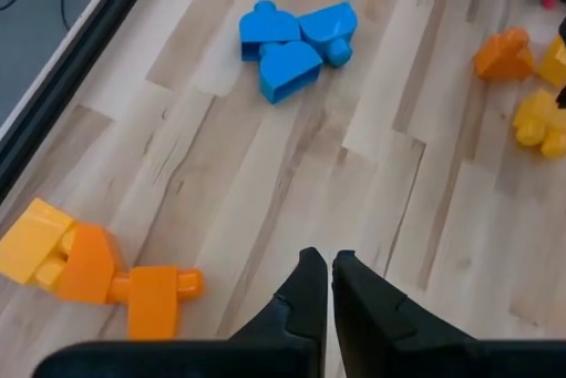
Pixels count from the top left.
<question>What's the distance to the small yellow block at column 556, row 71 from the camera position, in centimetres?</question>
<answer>Approximately 42.2 centimetres</answer>
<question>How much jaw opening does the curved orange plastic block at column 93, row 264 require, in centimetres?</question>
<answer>Approximately 4.1 centimetres</answer>
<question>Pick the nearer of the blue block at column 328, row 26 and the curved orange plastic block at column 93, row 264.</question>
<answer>The curved orange plastic block</answer>
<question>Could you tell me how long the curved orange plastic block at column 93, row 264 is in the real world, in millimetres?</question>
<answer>Approximately 59 millimetres</answer>
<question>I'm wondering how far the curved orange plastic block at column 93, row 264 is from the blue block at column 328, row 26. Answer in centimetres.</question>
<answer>Approximately 32.6 centimetres</answer>
